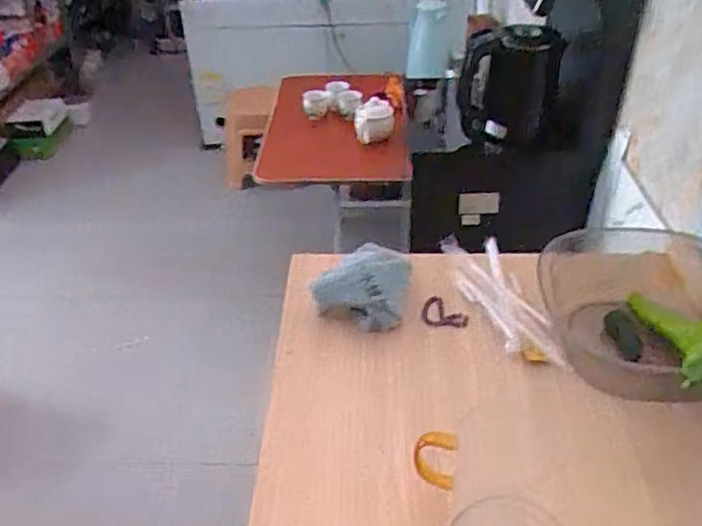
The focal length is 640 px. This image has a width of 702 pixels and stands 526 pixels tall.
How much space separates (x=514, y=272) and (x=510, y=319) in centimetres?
11.9

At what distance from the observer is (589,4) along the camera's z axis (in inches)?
41.28

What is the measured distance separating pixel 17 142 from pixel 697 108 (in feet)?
7.351

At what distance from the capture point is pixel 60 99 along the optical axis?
2472 mm

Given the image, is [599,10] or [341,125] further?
[341,125]

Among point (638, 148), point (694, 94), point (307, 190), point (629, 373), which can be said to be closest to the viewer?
point (629, 373)

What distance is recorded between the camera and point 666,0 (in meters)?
0.935

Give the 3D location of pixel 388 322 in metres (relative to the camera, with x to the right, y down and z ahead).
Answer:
(0.041, 0.066, 0.704)

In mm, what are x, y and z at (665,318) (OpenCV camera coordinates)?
(332, 58, 671)

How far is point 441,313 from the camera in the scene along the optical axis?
2.397 ft

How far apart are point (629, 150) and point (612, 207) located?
0.096m

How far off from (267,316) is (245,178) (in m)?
0.648

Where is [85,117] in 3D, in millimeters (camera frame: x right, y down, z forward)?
(-1031, -565, 2470)

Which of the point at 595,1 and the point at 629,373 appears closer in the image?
the point at 629,373

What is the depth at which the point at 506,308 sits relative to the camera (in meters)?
0.710

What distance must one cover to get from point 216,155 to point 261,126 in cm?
33.7

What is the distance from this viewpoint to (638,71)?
100.8 cm

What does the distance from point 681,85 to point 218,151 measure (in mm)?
1981

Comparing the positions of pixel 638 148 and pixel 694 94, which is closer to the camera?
pixel 694 94

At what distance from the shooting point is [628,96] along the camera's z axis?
1039 millimetres

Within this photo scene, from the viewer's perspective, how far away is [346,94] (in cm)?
188.6

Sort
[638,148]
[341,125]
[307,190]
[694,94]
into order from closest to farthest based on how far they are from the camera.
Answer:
[694,94] < [638,148] < [341,125] < [307,190]

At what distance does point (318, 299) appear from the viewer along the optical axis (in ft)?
2.307
